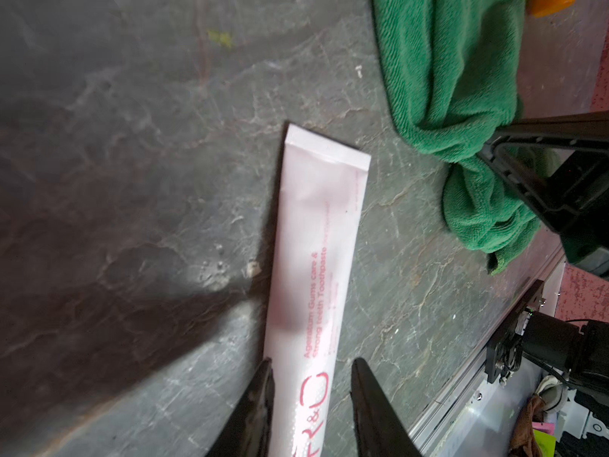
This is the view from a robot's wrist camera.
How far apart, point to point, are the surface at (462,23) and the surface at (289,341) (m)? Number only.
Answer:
0.19
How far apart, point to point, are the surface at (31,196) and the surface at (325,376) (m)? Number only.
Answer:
0.13
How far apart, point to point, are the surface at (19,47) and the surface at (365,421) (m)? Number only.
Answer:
0.13
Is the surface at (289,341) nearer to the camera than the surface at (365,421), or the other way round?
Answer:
surface at (365,421)
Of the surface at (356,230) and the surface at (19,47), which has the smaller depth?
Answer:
surface at (19,47)
